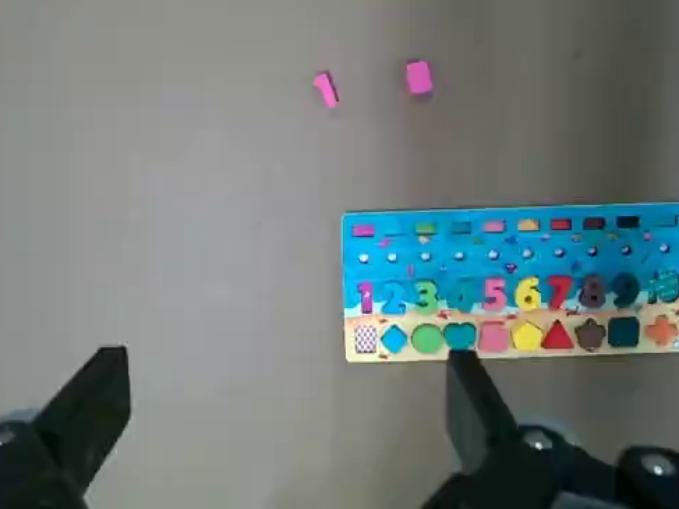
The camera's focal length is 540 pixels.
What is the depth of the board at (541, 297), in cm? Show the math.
Real span: about 18.0 cm
Edges: (539, 206), (543, 356)
Apparent span = sqrt((543 - 539)^2 + (356 - 206)^2) = 150 px
Depth = focal length * real span / apparent span = 540 * 18.0 / 150 = 64.8 cm
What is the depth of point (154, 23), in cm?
59.4
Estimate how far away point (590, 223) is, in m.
0.616
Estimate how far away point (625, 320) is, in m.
0.631
